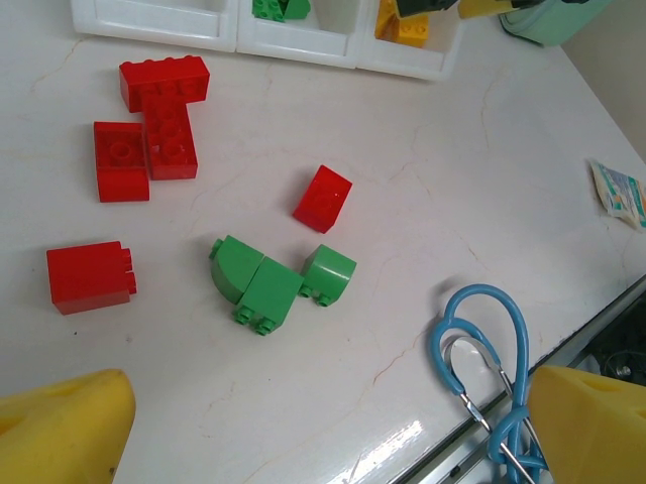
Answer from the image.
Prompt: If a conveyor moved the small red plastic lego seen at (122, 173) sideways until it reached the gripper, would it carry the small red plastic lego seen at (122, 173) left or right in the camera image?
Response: Right

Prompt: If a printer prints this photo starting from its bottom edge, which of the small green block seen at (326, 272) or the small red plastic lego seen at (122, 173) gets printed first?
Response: The small green block

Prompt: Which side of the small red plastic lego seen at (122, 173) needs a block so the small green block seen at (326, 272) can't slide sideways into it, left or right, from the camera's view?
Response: Right

